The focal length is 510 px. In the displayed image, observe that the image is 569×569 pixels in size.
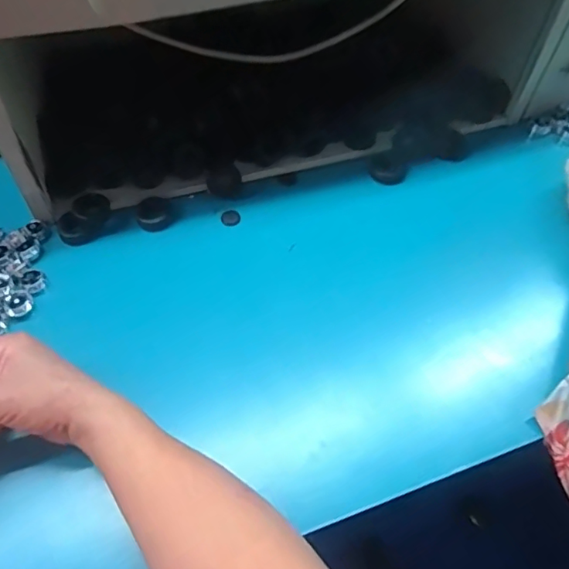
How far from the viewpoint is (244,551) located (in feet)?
1.016

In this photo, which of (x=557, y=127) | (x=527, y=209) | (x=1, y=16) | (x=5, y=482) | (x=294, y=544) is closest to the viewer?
(x=294, y=544)

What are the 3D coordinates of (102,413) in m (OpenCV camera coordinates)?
(-0.129, 0.087, 0.364)

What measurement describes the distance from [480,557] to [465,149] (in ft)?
1.533

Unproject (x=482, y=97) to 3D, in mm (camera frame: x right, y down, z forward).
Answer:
(256, -249, 669)

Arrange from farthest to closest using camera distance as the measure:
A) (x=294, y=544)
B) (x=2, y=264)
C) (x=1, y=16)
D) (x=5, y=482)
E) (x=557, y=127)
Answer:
(x=557, y=127)
(x=2, y=264)
(x=5, y=482)
(x=1, y=16)
(x=294, y=544)

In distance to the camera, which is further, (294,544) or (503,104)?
(503,104)

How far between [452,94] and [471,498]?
0.492 metres

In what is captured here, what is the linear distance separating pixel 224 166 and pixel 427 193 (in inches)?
9.34

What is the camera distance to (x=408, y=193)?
593 millimetres

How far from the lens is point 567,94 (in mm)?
651

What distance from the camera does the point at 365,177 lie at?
59.5cm

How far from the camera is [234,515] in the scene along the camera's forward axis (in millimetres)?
326

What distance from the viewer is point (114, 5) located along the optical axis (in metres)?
0.364

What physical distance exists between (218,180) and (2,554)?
38.6cm

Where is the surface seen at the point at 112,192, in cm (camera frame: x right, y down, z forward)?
(-19.4, -10.6, 55.0)

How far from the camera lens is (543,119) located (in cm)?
66.3

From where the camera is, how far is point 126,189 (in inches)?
21.80

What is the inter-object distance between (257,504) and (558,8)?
1.906ft

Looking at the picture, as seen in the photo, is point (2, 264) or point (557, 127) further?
point (557, 127)

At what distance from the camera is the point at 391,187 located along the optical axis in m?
0.594

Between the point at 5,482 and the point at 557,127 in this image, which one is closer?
the point at 5,482

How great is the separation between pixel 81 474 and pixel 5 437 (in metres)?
0.072
